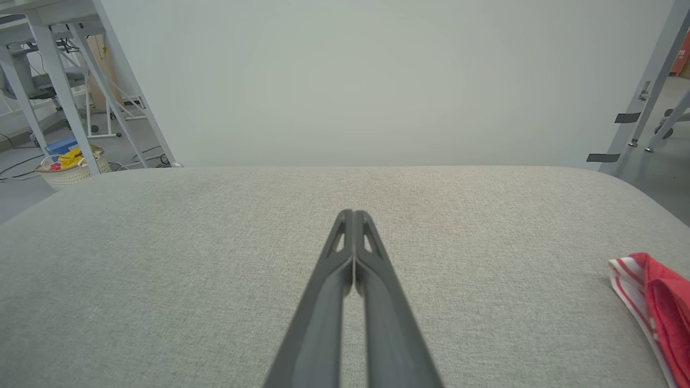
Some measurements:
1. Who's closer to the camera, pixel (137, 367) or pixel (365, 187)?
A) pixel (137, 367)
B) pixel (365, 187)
A) pixel (137, 367)
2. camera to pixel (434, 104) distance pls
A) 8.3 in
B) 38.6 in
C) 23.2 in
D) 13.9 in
C) 23.2 in
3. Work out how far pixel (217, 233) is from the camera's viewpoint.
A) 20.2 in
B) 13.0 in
B) 13.0 in
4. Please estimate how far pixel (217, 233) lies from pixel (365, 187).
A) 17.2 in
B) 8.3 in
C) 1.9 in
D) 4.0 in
B) 8.3 in
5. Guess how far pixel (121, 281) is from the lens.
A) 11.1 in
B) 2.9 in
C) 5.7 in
A) 11.1 in
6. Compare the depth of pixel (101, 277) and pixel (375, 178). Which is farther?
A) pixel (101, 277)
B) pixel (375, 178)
B) pixel (375, 178)
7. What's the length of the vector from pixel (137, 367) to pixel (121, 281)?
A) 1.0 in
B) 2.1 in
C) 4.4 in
C) 4.4 in
